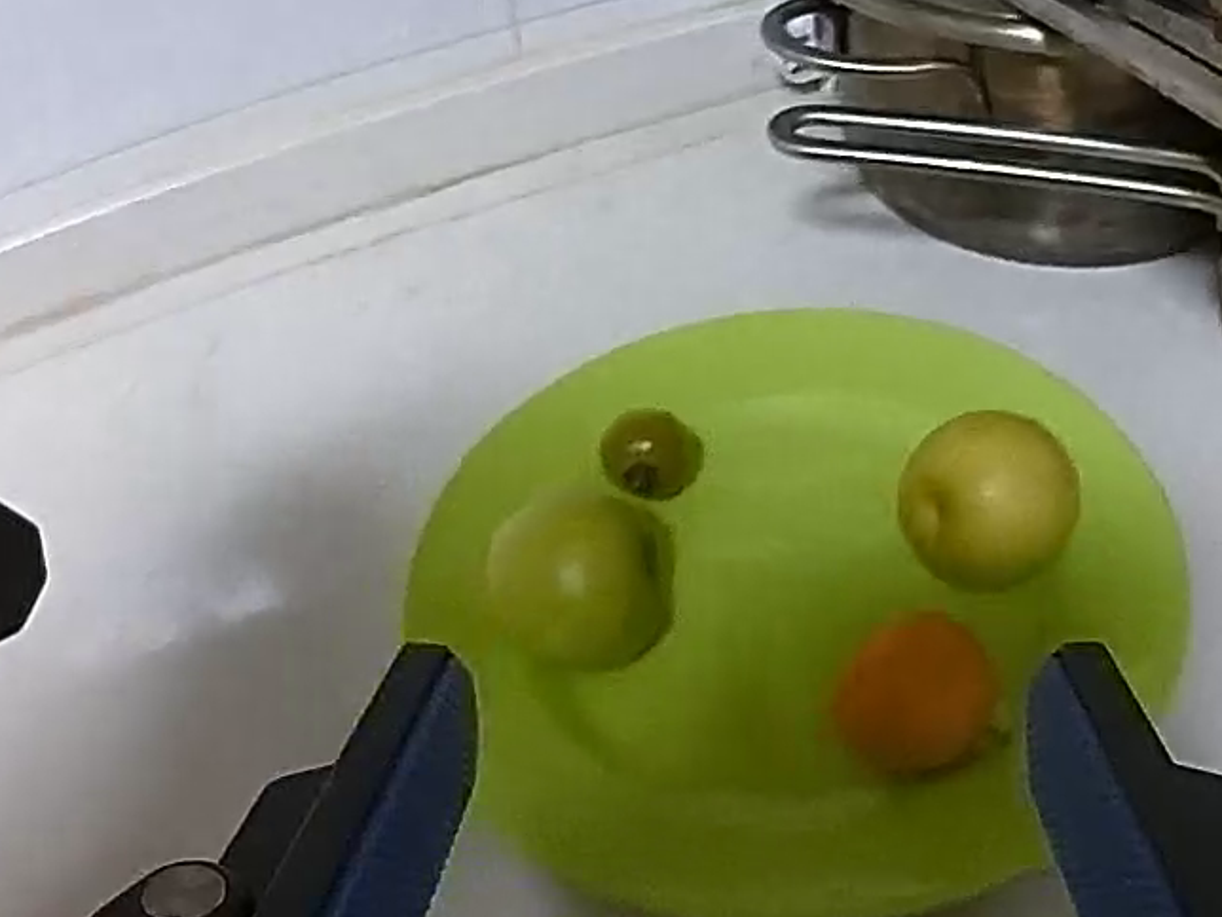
1. With pixel x increasing to the right, is the green apple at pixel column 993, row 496's x-coordinate minus the image centre's x negative or positive?
A. positive
B. negative
A.
2. The green apple should sit in the middle of the final image. Adding canvas is not allowed, only trimming: which side, right or left?
A. left
B. right
A.
